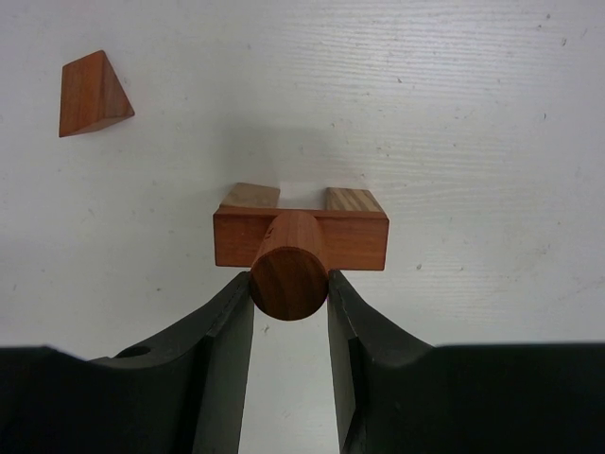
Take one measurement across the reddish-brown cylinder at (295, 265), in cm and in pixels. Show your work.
Physical size ≈ 2.7 cm
Endpoints: (251, 265), (327, 265)
Apparent size = 327 − 251 = 76 px
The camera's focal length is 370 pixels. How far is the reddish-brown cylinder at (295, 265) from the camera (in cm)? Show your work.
Distance from the camera = focal length × physical size ÷ apparent size = 370 × 2.7 ÷ 76 = 13.1 cm
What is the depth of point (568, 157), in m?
0.25
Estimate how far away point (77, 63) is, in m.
0.23
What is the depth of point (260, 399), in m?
0.10
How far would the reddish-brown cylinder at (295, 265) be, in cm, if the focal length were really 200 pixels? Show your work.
Distance from the camera = focal length × physical size ÷ apparent size = 200 × 2.7 ÷ 76 = 7.1 cm
